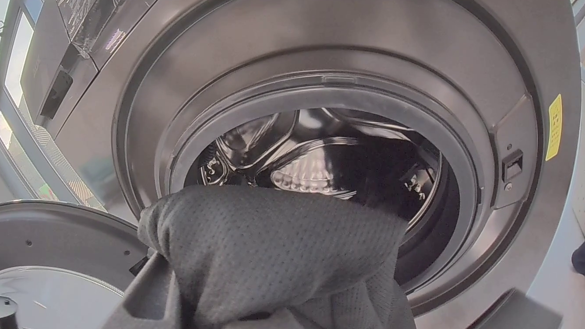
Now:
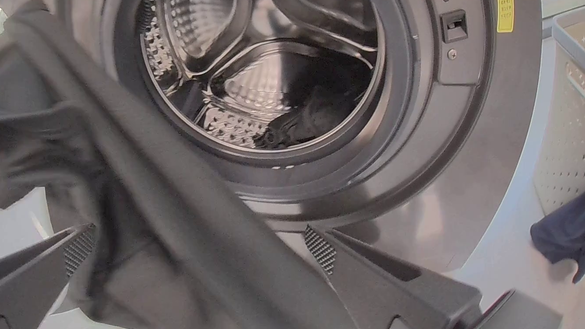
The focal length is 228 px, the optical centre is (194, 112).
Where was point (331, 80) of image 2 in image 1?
[379, 164]
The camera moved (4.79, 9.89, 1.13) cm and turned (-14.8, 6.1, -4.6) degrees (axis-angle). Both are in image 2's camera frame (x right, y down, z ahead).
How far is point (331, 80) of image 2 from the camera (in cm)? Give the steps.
Same point in image 1: (379, 164)
Lens distortion: too large to triangulate
Estimated depth ≈ 44.5 cm
